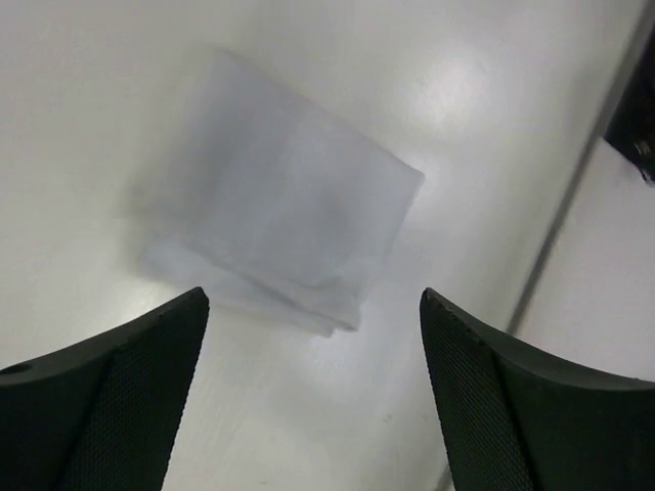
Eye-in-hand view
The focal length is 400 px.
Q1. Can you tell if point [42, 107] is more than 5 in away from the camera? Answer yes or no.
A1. yes

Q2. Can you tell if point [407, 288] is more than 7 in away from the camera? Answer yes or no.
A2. yes

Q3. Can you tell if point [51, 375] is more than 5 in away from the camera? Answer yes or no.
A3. no

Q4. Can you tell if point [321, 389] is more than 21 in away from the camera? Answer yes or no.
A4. no

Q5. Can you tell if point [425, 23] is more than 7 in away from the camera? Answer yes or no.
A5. yes

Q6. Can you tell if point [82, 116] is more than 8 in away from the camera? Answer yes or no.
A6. yes

